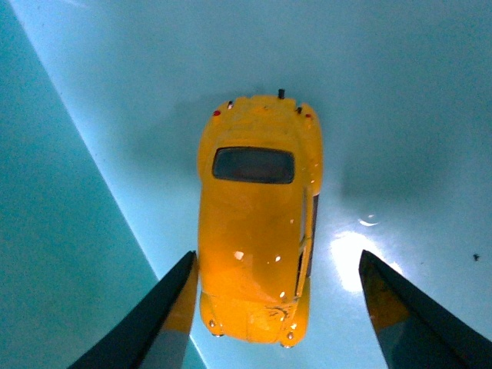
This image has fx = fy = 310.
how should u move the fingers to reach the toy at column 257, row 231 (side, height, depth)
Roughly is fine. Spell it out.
Left: five millimetres, up: thirteen millimetres, back: five millimetres
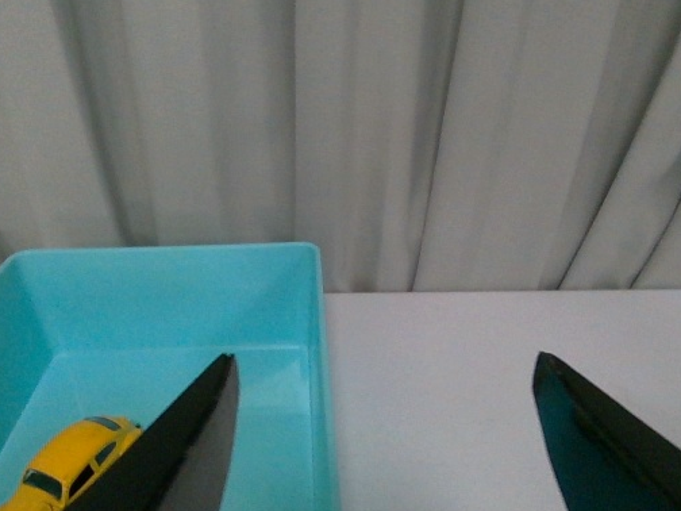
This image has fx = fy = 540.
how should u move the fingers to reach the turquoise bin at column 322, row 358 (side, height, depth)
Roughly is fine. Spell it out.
Left: twelve millimetres, down: one hundred forty-seven millimetres, forward: one hundred sixty-three millimetres
